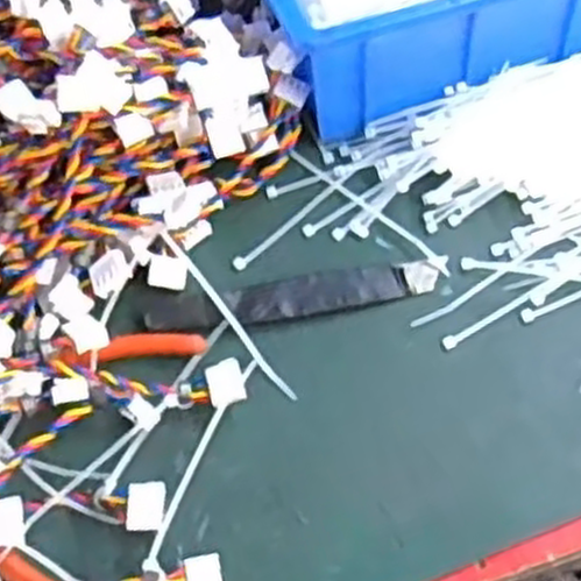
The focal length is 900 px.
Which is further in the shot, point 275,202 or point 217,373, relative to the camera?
point 275,202

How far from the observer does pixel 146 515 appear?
0.371 metres

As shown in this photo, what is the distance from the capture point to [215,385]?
0.394 m

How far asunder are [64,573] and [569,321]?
9.38 inches

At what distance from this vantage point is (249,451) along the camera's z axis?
1.294 feet

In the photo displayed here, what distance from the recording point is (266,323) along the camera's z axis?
1.365 ft

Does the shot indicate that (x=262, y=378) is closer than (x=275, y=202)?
Yes

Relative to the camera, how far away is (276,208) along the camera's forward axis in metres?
0.458

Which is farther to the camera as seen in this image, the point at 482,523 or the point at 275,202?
the point at 275,202

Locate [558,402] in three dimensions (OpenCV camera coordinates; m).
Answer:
(0.117, 0.048, 0.393)

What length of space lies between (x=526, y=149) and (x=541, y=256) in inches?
2.25

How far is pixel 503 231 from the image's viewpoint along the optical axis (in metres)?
0.436

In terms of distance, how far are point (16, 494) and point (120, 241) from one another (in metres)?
0.116

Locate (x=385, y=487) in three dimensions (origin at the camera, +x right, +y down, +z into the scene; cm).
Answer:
(4.0, 8.1, 38.2)

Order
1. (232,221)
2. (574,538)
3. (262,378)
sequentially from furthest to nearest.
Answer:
(232,221) > (262,378) > (574,538)

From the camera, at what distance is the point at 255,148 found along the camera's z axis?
0.455m

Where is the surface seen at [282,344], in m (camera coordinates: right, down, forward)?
(-0.003, 0.024, 0.413)

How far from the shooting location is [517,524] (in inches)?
14.59

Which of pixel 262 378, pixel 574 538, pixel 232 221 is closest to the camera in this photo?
pixel 574 538

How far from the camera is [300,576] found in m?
0.367

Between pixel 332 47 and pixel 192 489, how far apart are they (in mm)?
205

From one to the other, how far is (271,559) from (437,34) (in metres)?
0.251

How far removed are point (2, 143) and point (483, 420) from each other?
0.829 feet
